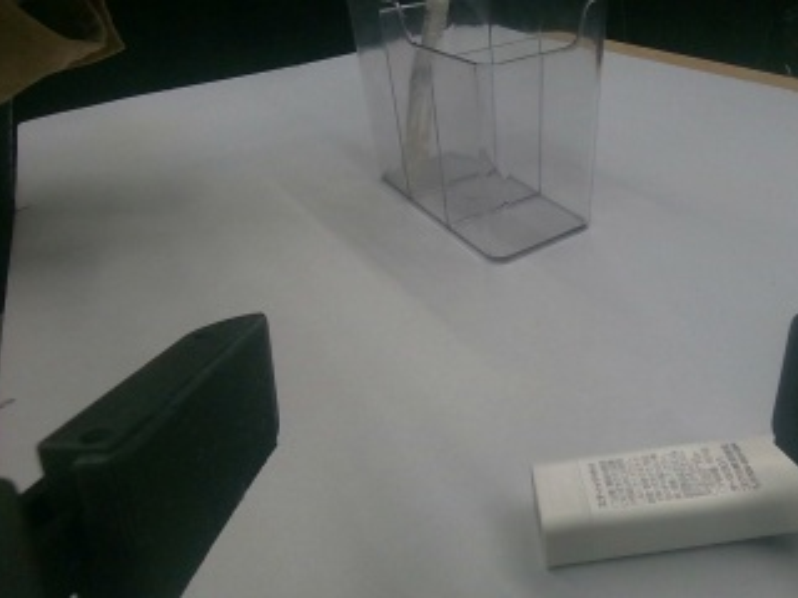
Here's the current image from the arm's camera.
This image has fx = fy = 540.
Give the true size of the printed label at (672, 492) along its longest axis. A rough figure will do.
4 centimetres.

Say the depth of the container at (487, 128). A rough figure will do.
21 centimetres.

